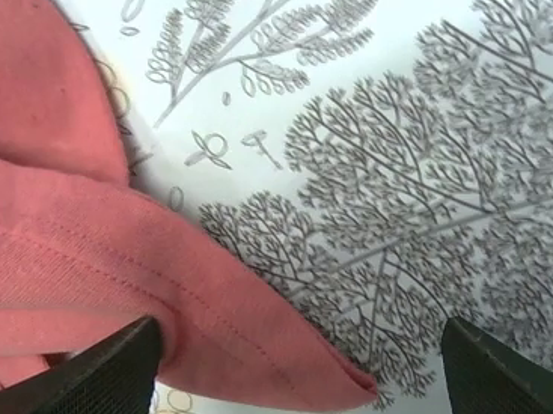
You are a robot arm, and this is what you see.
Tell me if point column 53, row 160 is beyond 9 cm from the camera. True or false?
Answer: true
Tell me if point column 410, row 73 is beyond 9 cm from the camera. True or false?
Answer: true
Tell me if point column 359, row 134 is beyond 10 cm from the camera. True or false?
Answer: true
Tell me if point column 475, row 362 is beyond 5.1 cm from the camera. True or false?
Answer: true
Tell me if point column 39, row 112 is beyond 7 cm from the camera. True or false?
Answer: true
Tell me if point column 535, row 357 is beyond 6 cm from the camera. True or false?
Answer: true
